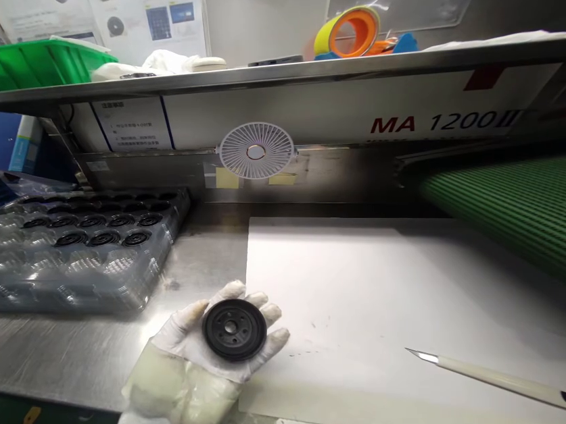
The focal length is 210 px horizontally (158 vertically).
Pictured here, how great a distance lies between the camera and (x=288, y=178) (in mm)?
626

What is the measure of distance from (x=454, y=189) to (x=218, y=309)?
16.24 inches

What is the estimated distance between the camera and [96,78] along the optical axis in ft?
0.904

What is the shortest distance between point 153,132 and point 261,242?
1.713ft

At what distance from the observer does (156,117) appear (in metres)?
0.510

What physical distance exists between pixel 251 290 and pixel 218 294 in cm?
15.0

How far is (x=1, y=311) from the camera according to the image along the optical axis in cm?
25.7

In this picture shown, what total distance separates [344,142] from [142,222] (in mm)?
617

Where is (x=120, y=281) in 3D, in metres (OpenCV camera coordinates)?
(-0.241, 0.142, 0.274)

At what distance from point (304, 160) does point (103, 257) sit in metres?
0.551

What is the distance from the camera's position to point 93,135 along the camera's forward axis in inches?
19.98

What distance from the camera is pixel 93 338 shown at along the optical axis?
255mm

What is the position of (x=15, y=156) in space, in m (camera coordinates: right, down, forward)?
(-0.649, -0.182, 0.354)

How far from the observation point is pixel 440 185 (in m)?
0.428

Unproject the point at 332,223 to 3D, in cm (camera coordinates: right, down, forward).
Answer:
(11.8, 3.9, 60.9)

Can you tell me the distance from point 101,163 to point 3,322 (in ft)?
1.736

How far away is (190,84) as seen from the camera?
27.9 centimetres

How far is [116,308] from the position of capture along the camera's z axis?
0.934 feet
